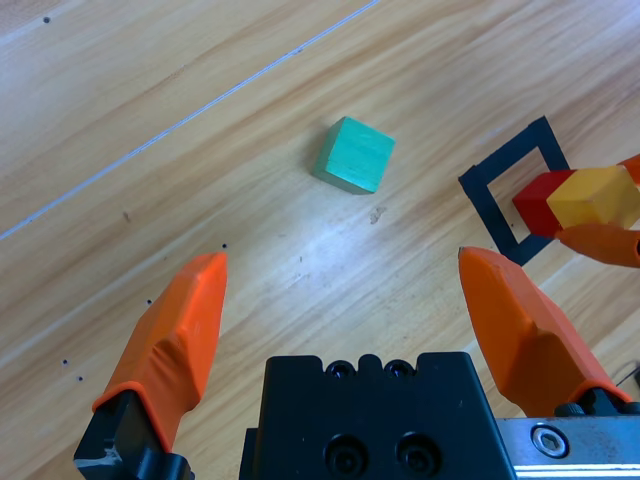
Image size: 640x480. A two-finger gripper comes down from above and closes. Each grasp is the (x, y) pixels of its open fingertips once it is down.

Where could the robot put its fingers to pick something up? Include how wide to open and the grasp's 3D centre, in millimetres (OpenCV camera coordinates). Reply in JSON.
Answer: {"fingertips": [[331, 200], [362, 119]], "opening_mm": 65, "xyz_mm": [21, -63, 297]}

